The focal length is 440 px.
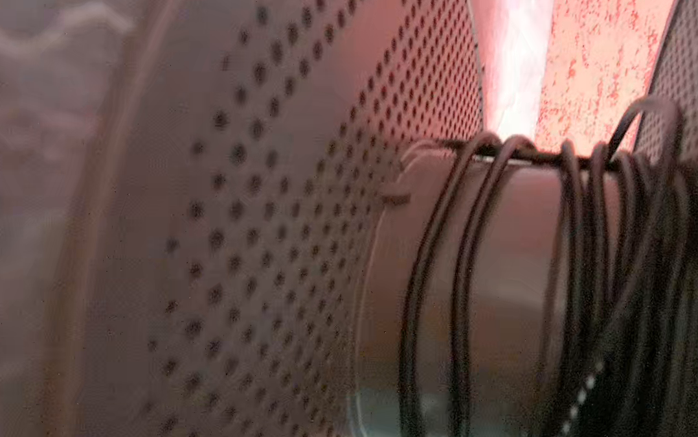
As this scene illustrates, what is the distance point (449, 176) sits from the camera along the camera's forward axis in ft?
0.32

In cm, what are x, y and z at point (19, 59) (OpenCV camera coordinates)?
(-2.4, -1.1, 3.8)

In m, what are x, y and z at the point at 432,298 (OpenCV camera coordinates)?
(0.018, 0.016, 0.087)

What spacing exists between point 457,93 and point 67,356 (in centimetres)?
13.3

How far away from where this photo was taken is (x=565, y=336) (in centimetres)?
7.5

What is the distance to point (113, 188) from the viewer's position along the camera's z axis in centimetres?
4.6

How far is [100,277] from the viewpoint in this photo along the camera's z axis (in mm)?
45

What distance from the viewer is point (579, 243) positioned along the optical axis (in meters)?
0.08

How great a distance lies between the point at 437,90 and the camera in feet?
0.42

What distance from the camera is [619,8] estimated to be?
0.46 metres

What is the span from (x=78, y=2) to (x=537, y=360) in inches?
3.10

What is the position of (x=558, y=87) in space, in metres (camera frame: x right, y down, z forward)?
(0.244, -0.141, 0.494)

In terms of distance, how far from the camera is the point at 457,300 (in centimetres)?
8.2

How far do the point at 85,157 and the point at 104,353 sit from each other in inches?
0.69

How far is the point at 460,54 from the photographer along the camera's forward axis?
147 mm
